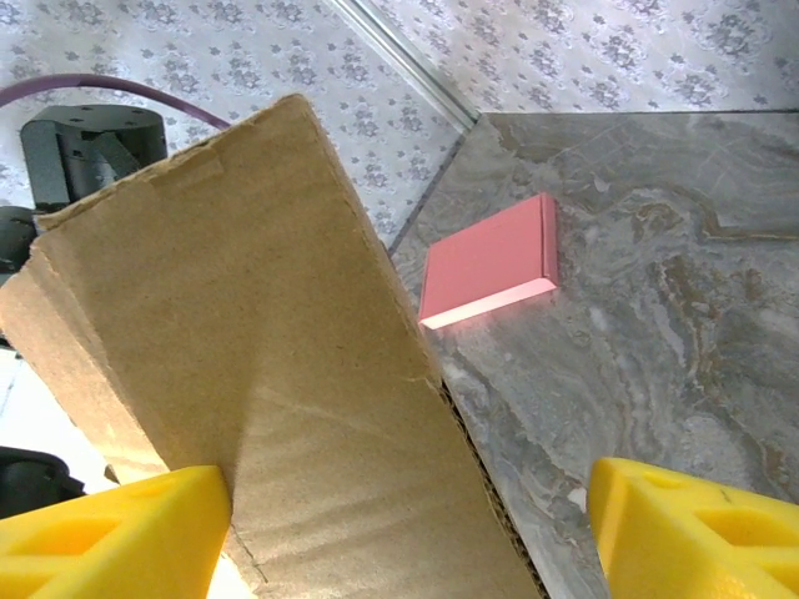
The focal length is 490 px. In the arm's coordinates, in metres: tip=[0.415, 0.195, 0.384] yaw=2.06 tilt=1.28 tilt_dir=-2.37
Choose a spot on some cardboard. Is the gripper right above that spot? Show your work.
Cardboard: at (212, 312)
Spot straight below the gripper: (406, 484)
Gap right in the picture ≈ -0.001 m
Gap up in the picture ≈ 0.017 m
Picture right, in the arm's axes = (cos(yaw), sin(yaw)) = (cos(2.06), sin(2.06)) = (-0.470, 0.883)
Picture up, in the arm's axes = (-sin(yaw), cos(yaw)) = (-0.883, -0.470)
Move = gap right · picture right + gap up · picture up = -0.001 · (-0.470, 0.883) + 0.017 · (-0.883, -0.470) = (-0.015, -0.009) m
Target = tip + move = (0.415, 0.195) + (-0.015, -0.009) = (0.400, 0.186) m
Length of the move = √((-0.015)² + (-0.009)²) = 0.017 m
Lined up (within 0.02 m)? 0.017 < 0.02, so yes
